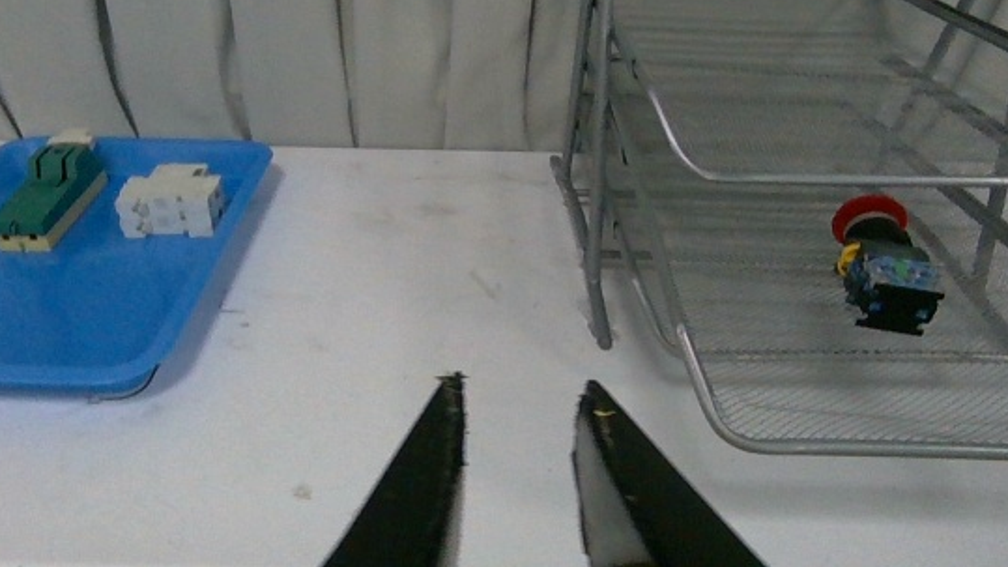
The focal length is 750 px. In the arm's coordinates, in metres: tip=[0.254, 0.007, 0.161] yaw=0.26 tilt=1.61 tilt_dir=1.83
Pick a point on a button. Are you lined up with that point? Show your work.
Button: pixel (887, 266)
Spot straight below the gripper: below the picture
Offset right in the picture ≈ 0.213 m
Offset up in the picture ≈ 0.230 m
Picture right, in the arm's axes = (cos(yaw), sin(yaw)) = (cos(0.26), sin(0.26)) = (0.966, 0.257)
Picture up, in the arm's axes = (-sin(yaw), cos(yaw)) = (-0.257, 0.966)
Move = offset right · picture right + offset up · picture up = 0.213 · (0.966, 0.257) + 0.230 · (-0.257, 0.966) = (0.147, 0.277) m
Target = tip + move = (0.254, 0.007) + (0.147, 0.277) = (0.401, 0.284) m
Length of the move = √(0.147² + 0.277²) = 0.314 m
Lined up (within 0.02 m)? 0.314 ≥ 0.02, so no
